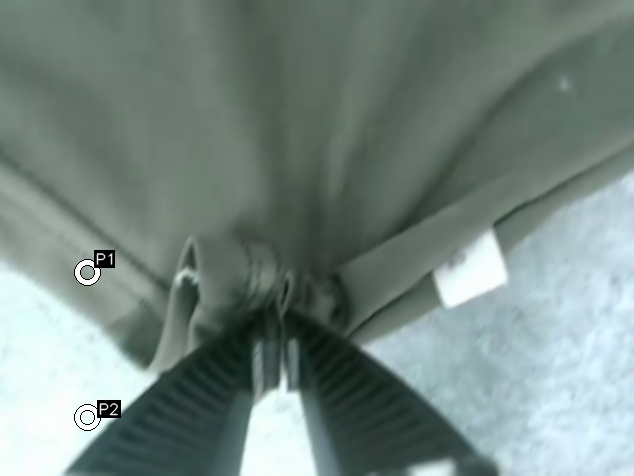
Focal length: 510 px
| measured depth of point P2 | 20.3 cm |
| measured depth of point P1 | 15.7 cm |
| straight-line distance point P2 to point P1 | 7.9 cm |
